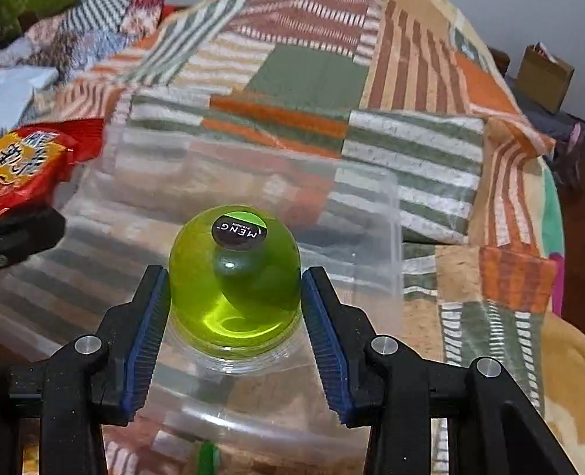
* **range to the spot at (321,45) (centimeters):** 37
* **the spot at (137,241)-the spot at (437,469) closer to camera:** spot at (437,469)
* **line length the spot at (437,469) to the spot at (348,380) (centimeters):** 14
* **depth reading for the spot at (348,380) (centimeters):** 8
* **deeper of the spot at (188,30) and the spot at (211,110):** spot at (188,30)
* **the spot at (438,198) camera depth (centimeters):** 27
